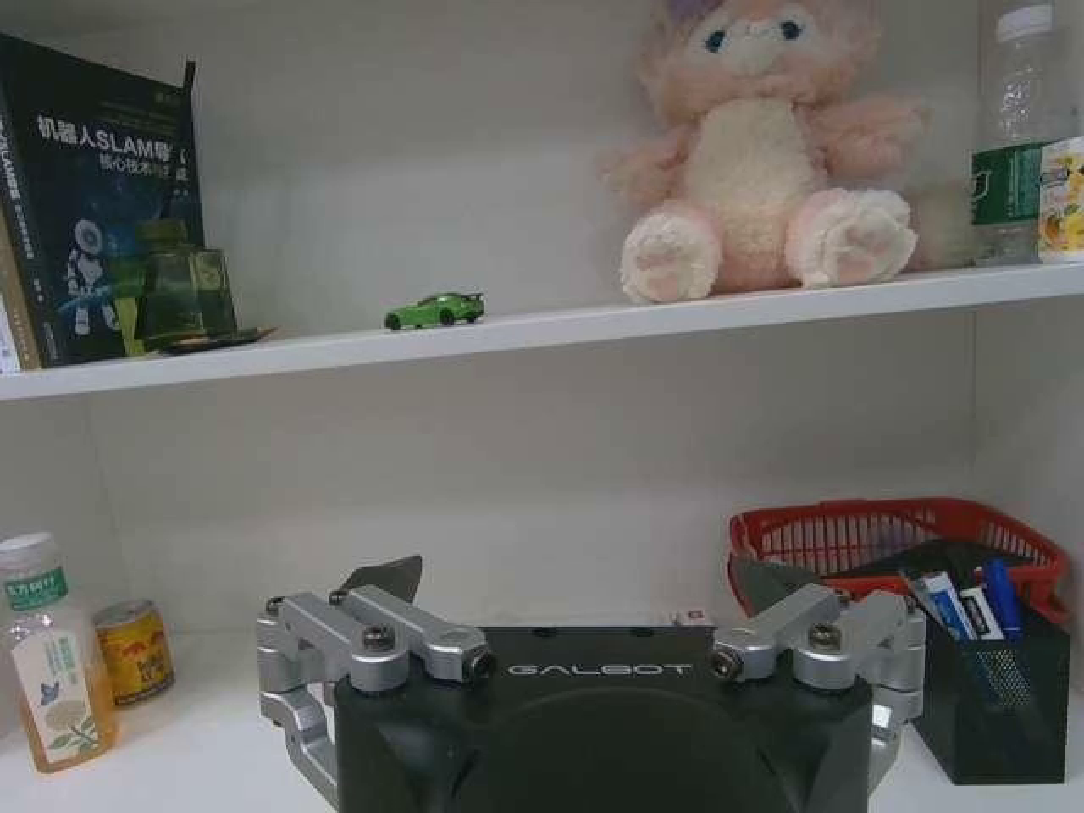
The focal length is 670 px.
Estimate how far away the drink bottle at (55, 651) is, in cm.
59.3
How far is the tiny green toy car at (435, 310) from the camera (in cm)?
52.8
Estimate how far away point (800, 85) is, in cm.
51.8
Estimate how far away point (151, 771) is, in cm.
56.5
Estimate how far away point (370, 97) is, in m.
0.662
